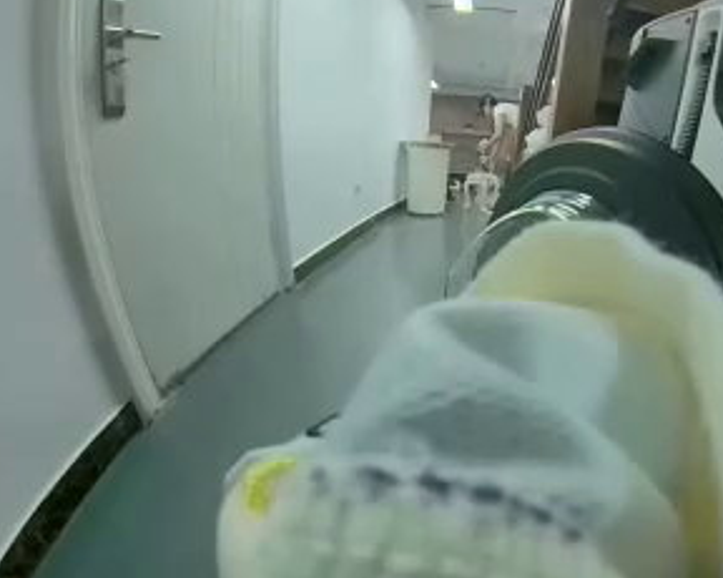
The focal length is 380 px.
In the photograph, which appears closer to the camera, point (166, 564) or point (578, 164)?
point (578, 164)

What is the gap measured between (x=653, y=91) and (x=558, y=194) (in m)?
0.510

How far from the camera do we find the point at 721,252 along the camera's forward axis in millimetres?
222

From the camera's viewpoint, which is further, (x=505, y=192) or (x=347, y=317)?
(x=347, y=317)

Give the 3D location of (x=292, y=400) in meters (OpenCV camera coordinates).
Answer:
(-0.212, 0.315, 1.112)

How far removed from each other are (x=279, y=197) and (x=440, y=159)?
2451mm

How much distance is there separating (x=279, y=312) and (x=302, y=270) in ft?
1.561

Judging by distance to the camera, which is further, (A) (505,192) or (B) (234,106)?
(B) (234,106)

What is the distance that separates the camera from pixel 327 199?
8.062 feet

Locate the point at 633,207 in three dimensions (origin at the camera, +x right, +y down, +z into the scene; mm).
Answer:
(244, -94, 303)

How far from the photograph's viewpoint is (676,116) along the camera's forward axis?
1.767ft

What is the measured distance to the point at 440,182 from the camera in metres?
3.965

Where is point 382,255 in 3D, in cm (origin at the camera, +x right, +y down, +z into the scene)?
(13.3, -21.9, 255.0)

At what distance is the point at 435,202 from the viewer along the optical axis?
4.017m

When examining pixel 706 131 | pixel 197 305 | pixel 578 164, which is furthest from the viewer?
pixel 197 305

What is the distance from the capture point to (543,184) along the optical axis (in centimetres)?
43.3

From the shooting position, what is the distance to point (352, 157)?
283.2 centimetres

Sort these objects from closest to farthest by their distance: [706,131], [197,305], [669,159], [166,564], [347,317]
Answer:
1. [669,159]
2. [706,131]
3. [166,564]
4. [197,305]
5. [347,317]

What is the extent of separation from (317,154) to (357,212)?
77.5cm

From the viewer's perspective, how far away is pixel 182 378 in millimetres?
1277

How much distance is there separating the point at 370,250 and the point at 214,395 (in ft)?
5.493

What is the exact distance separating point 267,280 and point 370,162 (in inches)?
68.91

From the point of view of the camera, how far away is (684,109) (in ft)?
1.691
